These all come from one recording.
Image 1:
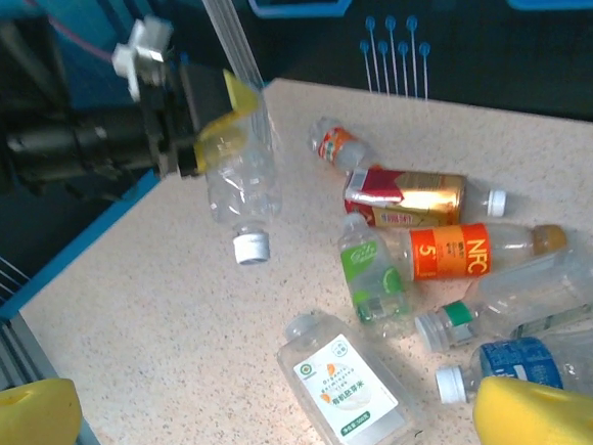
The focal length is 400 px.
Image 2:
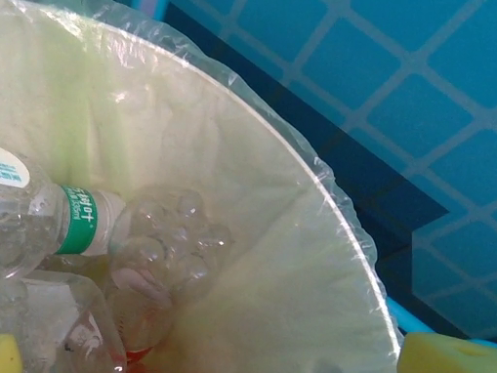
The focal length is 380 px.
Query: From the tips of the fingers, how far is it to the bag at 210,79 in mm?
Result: Close to 113mm.
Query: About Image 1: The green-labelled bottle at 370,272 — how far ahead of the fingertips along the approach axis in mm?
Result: About 303mm, forward only.
